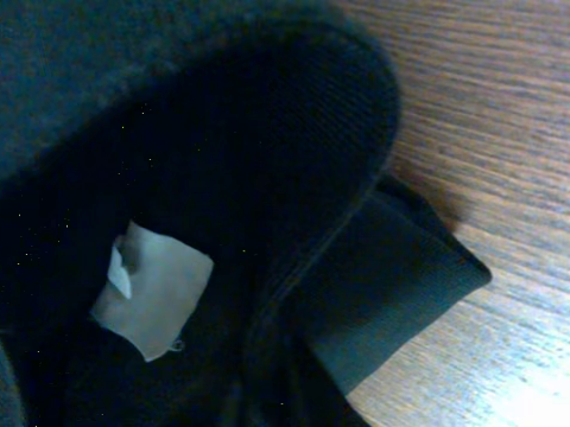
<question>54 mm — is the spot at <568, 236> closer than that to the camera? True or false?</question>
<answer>false</answer>
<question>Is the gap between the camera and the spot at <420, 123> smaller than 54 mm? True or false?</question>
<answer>false</answer>
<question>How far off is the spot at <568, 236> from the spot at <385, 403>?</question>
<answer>~84 mm</answer>
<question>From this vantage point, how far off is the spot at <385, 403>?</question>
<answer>~145 mm</answer>
